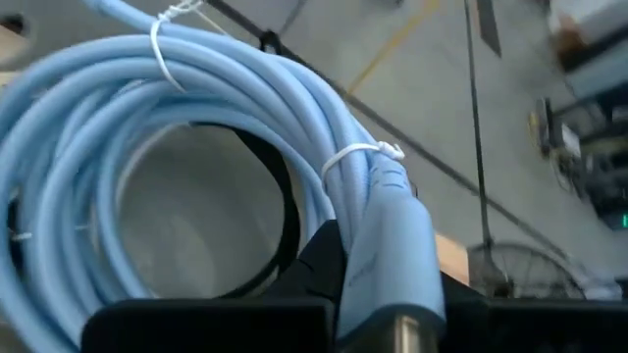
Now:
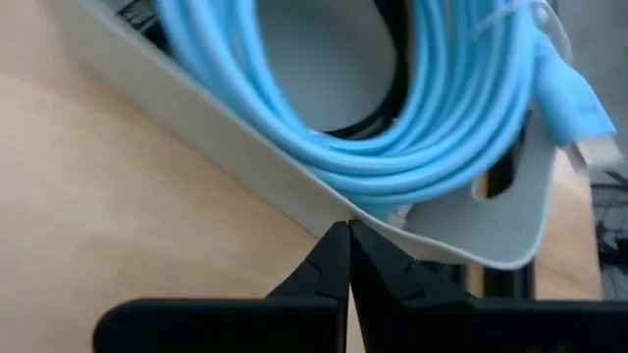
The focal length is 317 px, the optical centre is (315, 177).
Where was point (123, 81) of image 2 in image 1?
out of view
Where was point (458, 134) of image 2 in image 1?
hidden
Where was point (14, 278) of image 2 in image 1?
out of view
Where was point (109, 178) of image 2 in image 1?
out of view
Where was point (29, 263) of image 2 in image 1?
out of view
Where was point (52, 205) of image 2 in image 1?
out of view
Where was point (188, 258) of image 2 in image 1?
out of view
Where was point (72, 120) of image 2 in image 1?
out of view
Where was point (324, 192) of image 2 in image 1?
out of view
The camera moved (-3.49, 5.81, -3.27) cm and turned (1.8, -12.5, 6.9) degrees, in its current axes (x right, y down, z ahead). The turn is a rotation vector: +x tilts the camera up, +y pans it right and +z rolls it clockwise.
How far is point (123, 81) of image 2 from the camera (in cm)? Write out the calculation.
In image 1: out of view, so can't triangulate
Depth by eye ≈ 12.7 cm
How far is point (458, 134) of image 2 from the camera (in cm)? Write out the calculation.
In image 1: hidden, so can't triangulate
Depth by eye ≈ 13.1 cm
